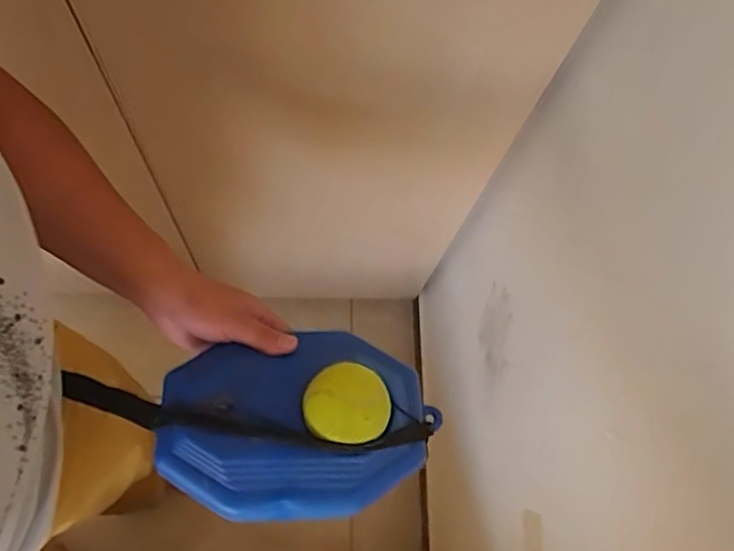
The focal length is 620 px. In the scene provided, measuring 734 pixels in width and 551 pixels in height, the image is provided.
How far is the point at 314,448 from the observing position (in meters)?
0.444

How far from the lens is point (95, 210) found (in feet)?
1.533

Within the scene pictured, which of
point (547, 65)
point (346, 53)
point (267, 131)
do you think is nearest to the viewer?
point (547, 65)

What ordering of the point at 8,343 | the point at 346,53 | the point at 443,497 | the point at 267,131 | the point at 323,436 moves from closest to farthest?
1. the point at 8,343
2. the point at 323,436
3. the point at 346,53
4. the point at 267,131
5. the point at 443,497

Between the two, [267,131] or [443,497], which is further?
[443,497]

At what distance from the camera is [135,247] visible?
18.80 inches

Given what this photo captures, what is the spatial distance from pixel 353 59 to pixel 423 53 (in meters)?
0.080

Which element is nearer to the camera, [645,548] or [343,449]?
[343,449]

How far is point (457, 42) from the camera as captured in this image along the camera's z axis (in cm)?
57.7

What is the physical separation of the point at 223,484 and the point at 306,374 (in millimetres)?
98

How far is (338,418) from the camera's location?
43.4cm

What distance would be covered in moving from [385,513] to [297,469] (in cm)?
94.5

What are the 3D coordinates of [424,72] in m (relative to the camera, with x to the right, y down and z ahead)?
(0.058, -0.205, 0.627)

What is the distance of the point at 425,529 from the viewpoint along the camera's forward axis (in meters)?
1.254

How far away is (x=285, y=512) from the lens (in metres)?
0.447

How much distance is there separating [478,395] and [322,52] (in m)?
0.528

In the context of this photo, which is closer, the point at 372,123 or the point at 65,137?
the point at 65,137

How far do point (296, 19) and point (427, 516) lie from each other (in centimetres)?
99.2

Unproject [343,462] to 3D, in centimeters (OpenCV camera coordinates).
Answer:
(-1.7, 13.5, 45.0)

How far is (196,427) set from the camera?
44.8cm

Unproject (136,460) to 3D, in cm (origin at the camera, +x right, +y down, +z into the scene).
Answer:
(-30.5, 24.5, 82.1)

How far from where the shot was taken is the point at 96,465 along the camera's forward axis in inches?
25.50

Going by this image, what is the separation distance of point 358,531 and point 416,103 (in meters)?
0.980
